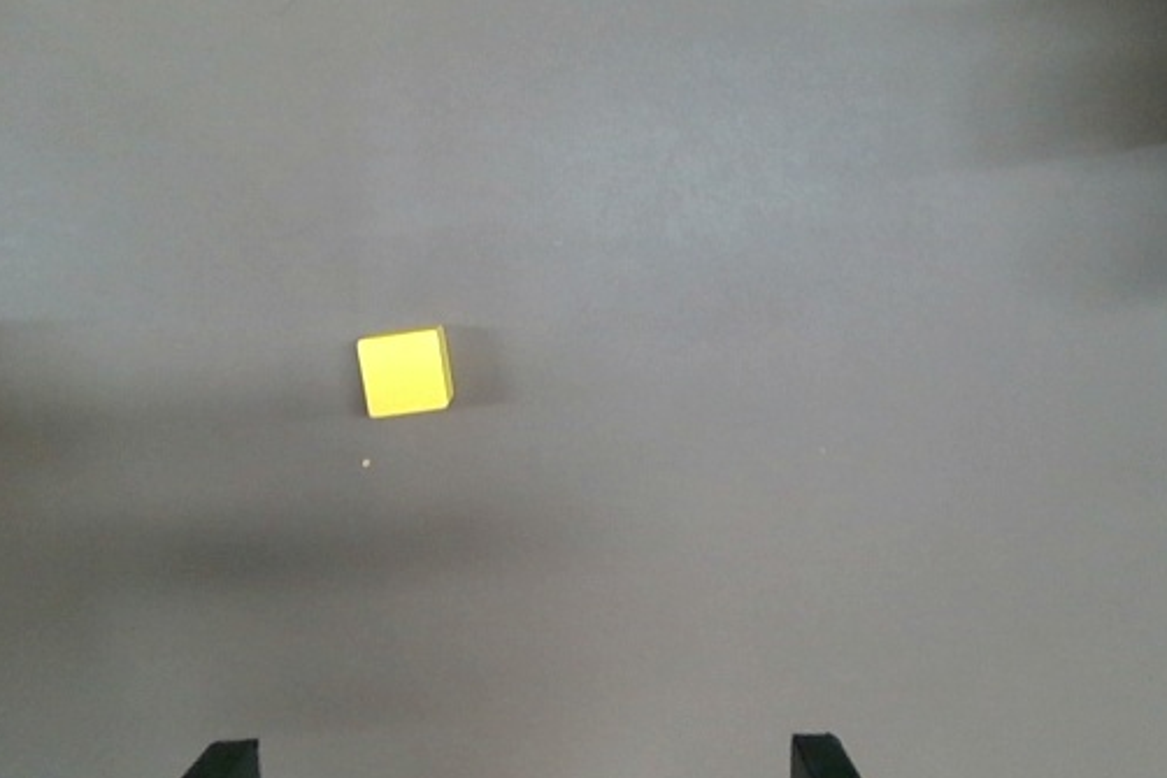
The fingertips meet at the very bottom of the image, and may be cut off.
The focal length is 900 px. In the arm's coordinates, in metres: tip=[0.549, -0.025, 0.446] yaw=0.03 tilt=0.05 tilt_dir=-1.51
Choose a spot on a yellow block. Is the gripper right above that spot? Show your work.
Yellow block: pixel (403, 365)
Where the gripper would land: (562, 405)
Error right in the picture ≈ -0.096 m
Error up in the picture ≈ 0.033 m
Picture right, in the arm's axes = (cos(yaw), sin(yaw)) = (cos(0.03), sin(0.03)) = (1.000, 0.030)
Picture up, in the arm's axes = (-sin(yaw), cos(yaw)) = (-0.030, 1.000)
Move = error right × picture right + error up × picture up = -0.096 × (1.000, 0.030) + 0.033 × (-0.030, 1.000) = (-0.097, 0.030) m
Target = tip + move = (0.549, -0.025) + (-0.097, 0.030) = (0.452, 0.005) m
Length of the move = √((-0.097)² + 0.030²) = 0.102 m
Lined up (within 0.02 m)? 0.102 ≥ 0.02, so no
